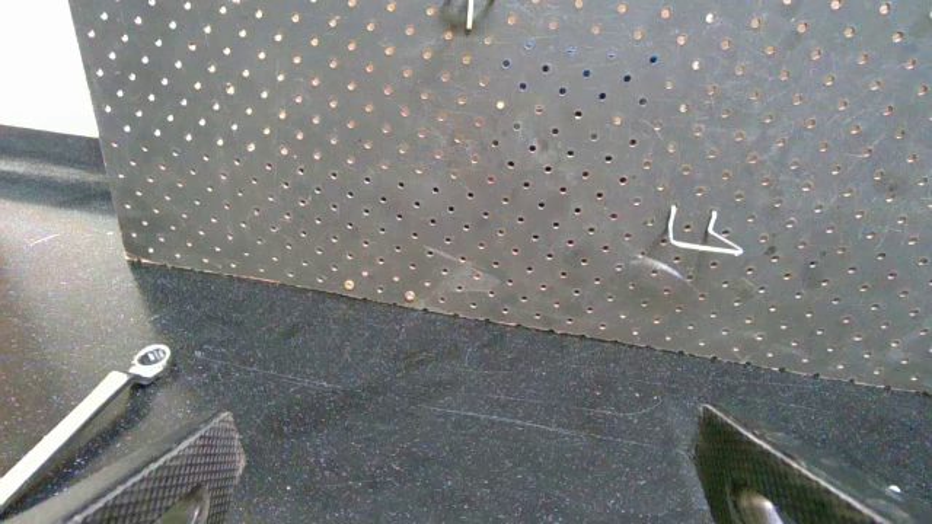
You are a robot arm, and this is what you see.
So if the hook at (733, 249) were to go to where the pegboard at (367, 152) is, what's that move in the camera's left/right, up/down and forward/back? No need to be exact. Left by 10in; up by 3in; forward by 0in.
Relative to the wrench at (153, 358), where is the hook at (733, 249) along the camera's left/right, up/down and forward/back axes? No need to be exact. Right by 16in; up by 3in; forward by 1in.
